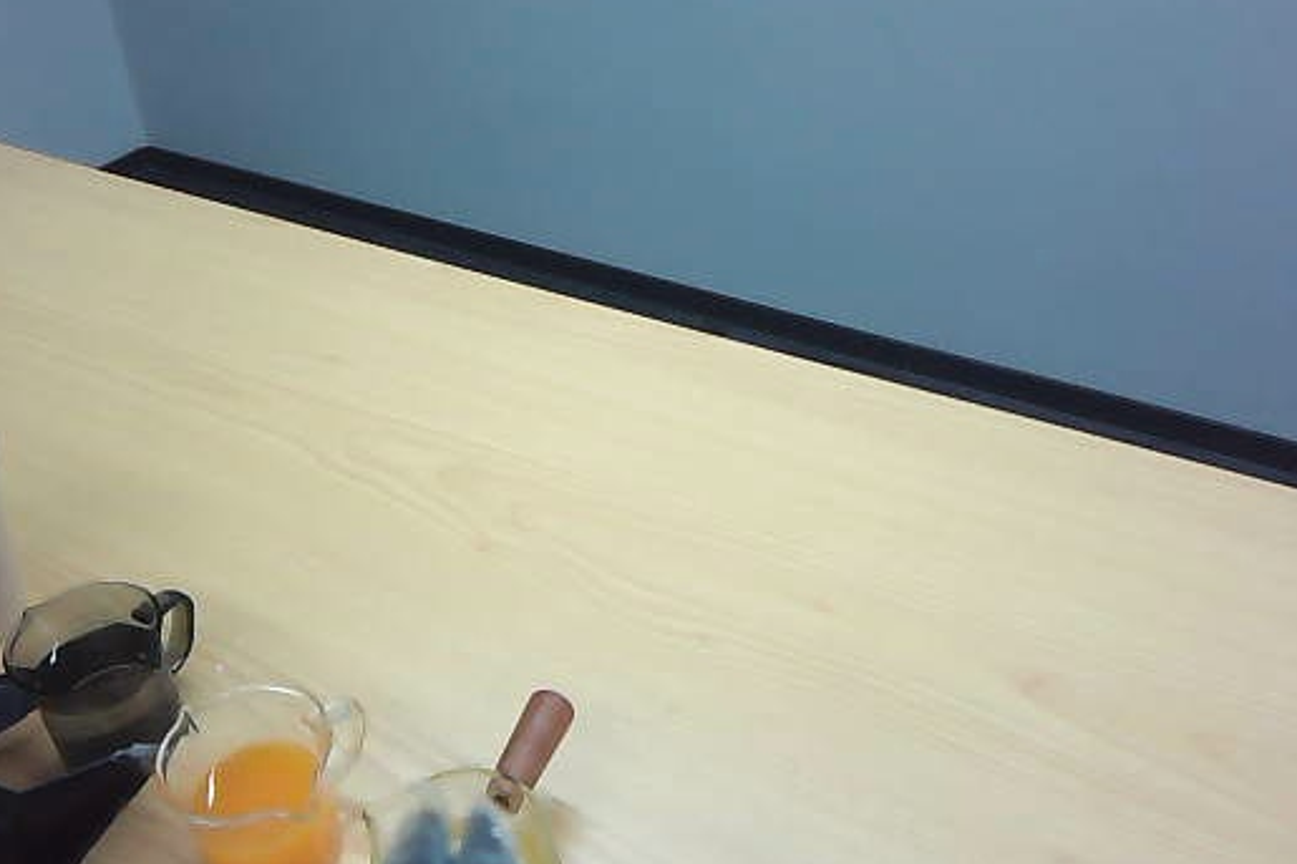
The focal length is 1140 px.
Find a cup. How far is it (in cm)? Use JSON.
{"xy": [253, 761], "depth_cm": 42.3}
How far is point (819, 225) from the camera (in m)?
1.835
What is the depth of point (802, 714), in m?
0.483
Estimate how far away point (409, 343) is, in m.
0.727
